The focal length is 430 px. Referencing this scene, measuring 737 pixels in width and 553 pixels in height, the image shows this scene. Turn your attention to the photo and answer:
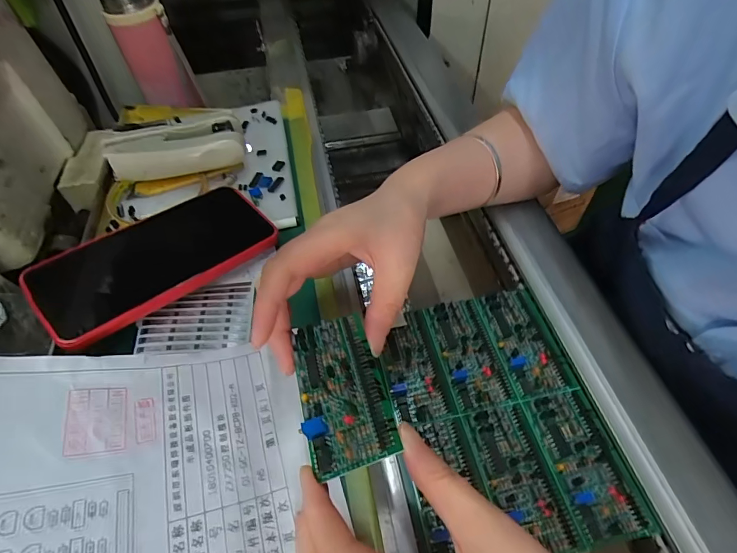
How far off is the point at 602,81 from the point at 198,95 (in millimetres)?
507

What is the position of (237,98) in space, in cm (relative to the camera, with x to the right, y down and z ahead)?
(-22.2, -30.1, 71.9)

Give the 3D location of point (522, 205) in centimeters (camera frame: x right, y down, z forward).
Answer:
(13.3, -6.1, 36.9)

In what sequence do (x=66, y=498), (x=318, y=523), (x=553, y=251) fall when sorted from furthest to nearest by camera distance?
1. (x=553, y=251)
2. (x=66, y=498)
3. (x=318, y=523)

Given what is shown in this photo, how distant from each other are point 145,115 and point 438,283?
35.8 centimetres

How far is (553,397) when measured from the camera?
10.80 inches

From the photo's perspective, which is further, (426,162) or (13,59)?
(13,59)

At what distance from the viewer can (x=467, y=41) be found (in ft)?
2.469

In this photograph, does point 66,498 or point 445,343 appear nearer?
point 66,498

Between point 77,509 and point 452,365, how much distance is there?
22.2 cm

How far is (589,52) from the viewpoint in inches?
9.70

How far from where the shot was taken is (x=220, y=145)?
0.366 m

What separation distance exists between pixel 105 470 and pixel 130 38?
472mm

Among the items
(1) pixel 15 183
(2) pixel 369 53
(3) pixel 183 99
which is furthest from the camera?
(2) pixel 369 53

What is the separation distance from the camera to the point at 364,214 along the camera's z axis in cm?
24.3

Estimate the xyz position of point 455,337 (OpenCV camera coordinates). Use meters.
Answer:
(0.062, 0.043, 0.304)

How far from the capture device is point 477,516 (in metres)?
0.168

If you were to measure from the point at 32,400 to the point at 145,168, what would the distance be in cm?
20.7

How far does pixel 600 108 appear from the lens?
0.254 metres

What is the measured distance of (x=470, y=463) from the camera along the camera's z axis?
25.1 centimetres

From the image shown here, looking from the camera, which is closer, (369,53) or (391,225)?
(391,225)

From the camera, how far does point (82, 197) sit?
0.489 meters

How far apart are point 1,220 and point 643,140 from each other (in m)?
0.490
